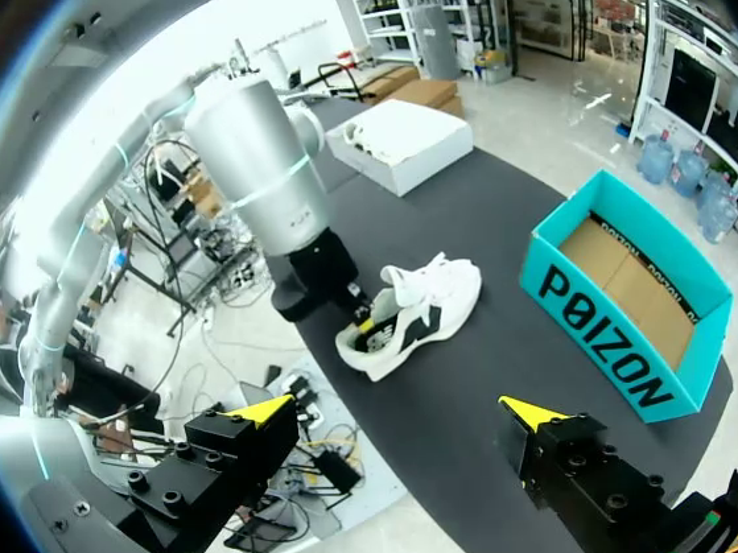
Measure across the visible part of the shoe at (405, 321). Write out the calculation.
Physical size ≈ 24.5 cm
Edges: (368, 374), (448, 261)
Size in the image = √((448 - 368)² + (374 - 261)²) = 138 px
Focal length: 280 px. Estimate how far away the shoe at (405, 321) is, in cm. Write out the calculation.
Distance from the camera = focal length × physical size / size in the image = 280 × 24.5 / 138 = 49.7 cm
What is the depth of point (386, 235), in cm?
65.1
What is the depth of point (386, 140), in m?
0.686
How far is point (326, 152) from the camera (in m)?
0.903
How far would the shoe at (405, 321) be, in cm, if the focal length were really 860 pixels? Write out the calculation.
Distance from the camera = focal length × physical size / size in the image = 860 × 24.5 / 138 = 152.7 cm
